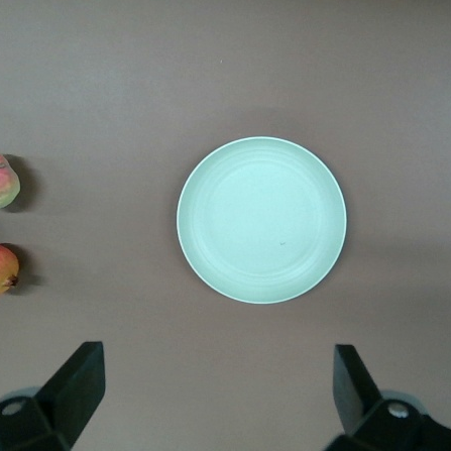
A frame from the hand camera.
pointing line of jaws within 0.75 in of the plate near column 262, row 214 No
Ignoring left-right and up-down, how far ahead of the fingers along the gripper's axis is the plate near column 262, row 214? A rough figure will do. 38 cm
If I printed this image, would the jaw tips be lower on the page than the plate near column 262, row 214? Yes
